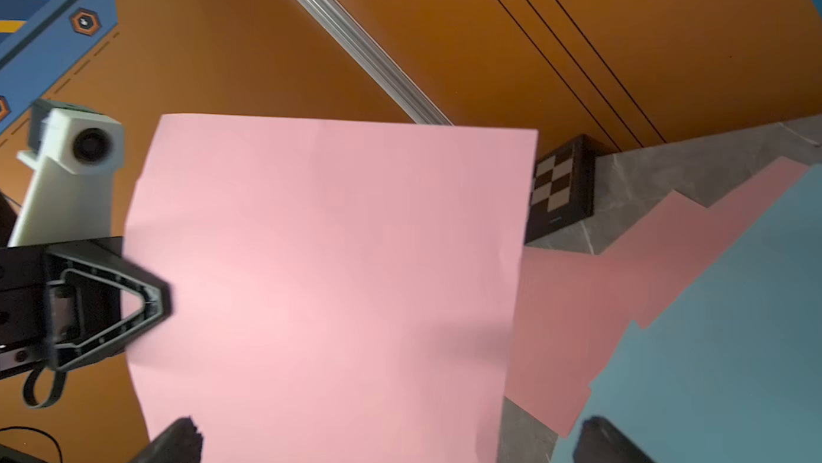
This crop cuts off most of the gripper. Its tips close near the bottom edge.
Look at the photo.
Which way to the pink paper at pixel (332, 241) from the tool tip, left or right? Left!
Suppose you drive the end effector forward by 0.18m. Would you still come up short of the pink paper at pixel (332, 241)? No
